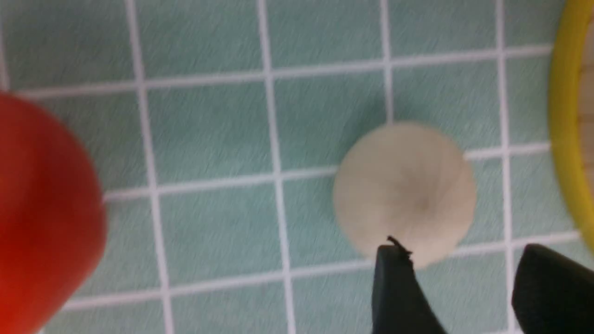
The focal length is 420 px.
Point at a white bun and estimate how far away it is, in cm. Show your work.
Pixel: (405, 189)
Edge pixels: (336, 176), (473, 210)
Apparent size = sqrt((473 - 336)^2 + (210 - 176)^2) = 141 px
Real size: about 4.8 cm
Depth = focal length * real size / apparent size = 420 * 4.8 / 141 = 14.3 cm
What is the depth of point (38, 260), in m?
0.11
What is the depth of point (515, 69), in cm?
17.4
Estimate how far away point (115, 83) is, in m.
0.16
